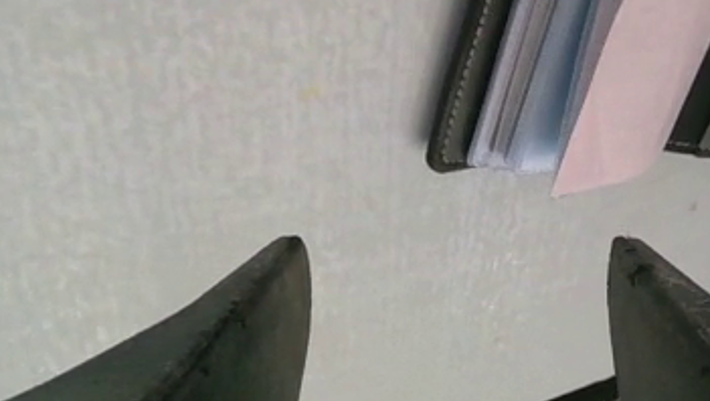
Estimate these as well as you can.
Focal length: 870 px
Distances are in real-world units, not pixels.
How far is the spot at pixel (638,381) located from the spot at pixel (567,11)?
approx. 4.6 in
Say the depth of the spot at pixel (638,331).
approx. 4.7 in
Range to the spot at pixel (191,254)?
approx. 9.0 in
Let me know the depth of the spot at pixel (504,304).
approx. 11.8 in
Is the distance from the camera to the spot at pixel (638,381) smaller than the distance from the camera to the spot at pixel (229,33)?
yep
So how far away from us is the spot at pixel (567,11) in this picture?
approx. 8.2 in
